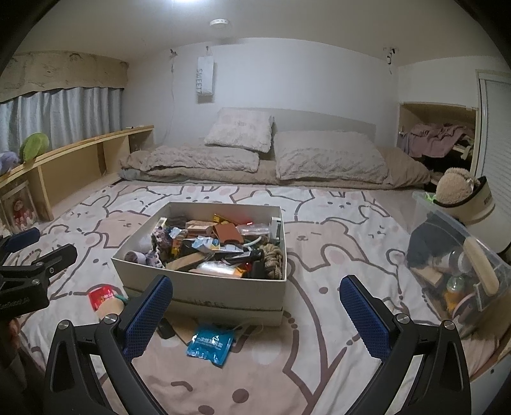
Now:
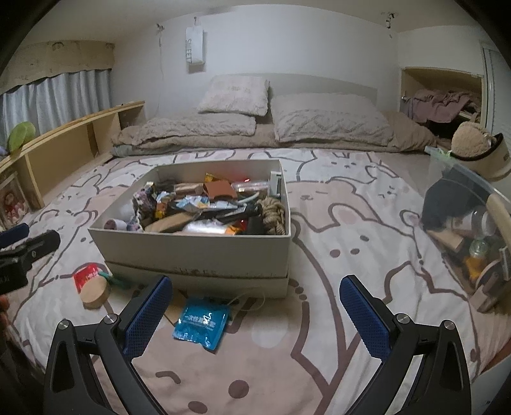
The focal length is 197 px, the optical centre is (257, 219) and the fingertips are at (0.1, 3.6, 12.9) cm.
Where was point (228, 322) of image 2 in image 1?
[233, 344]
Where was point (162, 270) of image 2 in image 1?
[178, 300]
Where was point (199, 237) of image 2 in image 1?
[212, 277]
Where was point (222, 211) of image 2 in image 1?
[230, 253]
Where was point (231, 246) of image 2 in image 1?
[238, 285]
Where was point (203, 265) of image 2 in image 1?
[214, 298]
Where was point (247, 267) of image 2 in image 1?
[251, 301]
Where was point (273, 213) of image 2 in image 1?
[273, 258]
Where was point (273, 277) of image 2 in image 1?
[271, 310]
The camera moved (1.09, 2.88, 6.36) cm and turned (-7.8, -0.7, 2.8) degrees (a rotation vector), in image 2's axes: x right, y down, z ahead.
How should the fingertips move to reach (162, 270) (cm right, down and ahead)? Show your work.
Same point in image 1: (178, 300)
Lens distortion: significant, but it mostly cancels in the depth
Corrected for the turn = (178, 300) rotated by (7.8, 0.7, -2.8) degrees = (188, 273)
Shift in x = 188 - 162 = 26 px
Pixels from centre = 188 - 257 = -69 px
Depth = (focal length · move right - pixels from centre · move ahead) / shift = (197 · 1.09 - (-69) · 6.36) / 26 = (214.73 - (-438.84)) / 26 = 653.57 / 26 = 25.1 cm
Right of the camera ≈ -13.5 cm
Down from the camera ≈ 7.3 cm
From the fingertips = (right, down, depth) - fingertips = (-13.5, 7.3, 25.1) - (0.1, 3.6, 12.9) = (-13.6, 3.7, 12.2) cm
Is that point where the fingertips would close? no
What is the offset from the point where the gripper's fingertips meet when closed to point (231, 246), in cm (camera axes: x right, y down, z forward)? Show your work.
Same point in image 1: (238, 285)
Lens distortion: too large to triangulate
Depth by eye ≈ 21.5 cm
Right of the camera = (x - centre x) · depth / focal length = (231 - 257) · 21.5 / 197 = -2.8 cm
Down from the camera = (y - centre y) · depth / focal length = (246 - 219) · 21.5 / 197 = 2.9 cm
From the fingertips = (right, down, depth) - fingertips = (-2.8, 2.9, 21.5) - (0.1, 3.6, 12.9) = (-2.9, -0.7, 8.6) cm
Is that point where the fingertips would close? no
